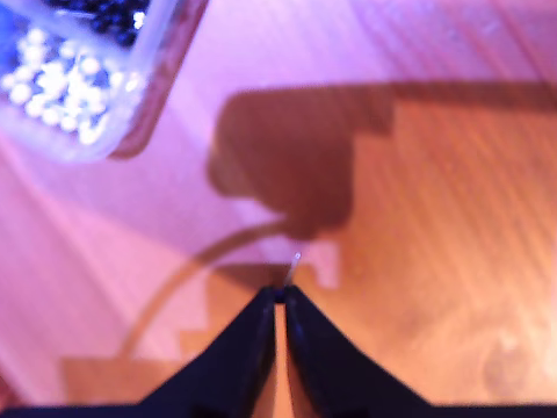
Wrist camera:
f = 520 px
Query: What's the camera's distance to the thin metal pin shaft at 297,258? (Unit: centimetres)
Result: Approximately 13.3 centimetres.
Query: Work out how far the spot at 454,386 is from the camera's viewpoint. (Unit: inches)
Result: The depth is 5.5 inches.
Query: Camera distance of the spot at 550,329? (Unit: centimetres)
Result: The camera is 13.0 centimetres from the spot at 550,329.
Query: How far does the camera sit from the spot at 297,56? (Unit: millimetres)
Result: 115 millimetres or so.
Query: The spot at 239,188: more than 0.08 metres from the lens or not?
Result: yep
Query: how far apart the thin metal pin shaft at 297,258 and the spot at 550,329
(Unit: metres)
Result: It comes to 0.063 metres.
